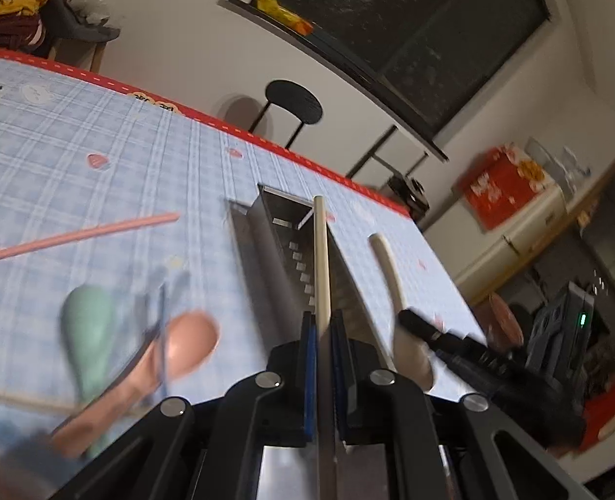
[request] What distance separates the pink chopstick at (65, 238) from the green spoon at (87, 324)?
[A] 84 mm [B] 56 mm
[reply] A
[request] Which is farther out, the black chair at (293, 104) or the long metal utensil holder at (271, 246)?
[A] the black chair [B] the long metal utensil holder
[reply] A
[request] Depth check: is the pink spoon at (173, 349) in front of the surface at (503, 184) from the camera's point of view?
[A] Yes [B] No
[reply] A
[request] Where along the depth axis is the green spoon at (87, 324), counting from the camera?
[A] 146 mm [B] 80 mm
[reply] A
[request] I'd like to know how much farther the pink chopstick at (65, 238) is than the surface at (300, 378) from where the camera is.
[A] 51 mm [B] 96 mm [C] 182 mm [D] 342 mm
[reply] B
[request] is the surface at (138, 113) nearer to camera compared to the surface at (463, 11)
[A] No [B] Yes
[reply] B
